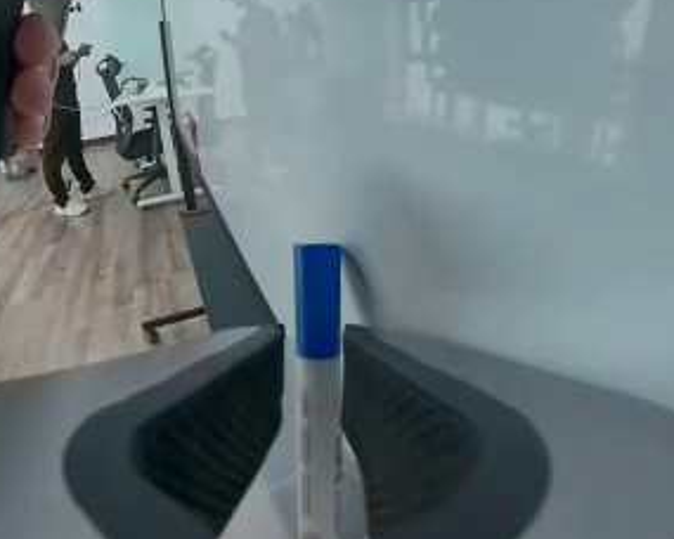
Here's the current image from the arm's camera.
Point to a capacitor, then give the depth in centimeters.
No capacitor visible.
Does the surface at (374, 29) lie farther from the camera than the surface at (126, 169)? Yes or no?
No.
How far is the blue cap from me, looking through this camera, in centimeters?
Around 11.6 centimetres.
